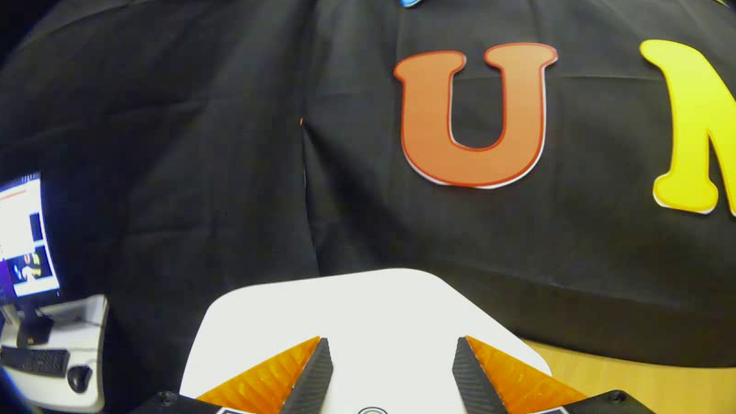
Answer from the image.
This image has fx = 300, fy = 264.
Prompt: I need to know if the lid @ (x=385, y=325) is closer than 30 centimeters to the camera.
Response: yes

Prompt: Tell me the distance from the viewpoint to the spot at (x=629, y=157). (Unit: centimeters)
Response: about 26.9 centimeters

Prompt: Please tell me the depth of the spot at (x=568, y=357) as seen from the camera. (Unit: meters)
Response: about 0.345 meters

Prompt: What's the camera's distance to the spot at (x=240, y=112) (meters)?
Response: about 0.643 meters

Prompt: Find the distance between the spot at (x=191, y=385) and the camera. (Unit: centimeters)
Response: about 11.0 centimeters

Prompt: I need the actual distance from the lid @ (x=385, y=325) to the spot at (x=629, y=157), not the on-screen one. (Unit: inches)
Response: about 15.3 inches

